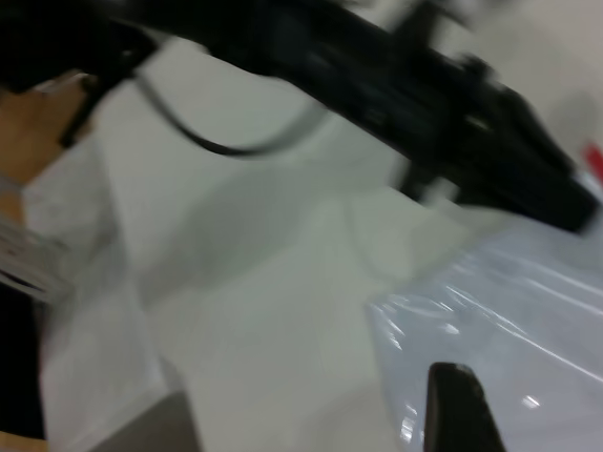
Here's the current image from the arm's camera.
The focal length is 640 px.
Locate any bag with one point.
(542, 323)
I'd like the distance from the camera to the spot at pixel (454, 103).
344 mm
I'm wondering how far the spot at pixel (293, 222) is from the spot at pixel (233, 129).
154 mm
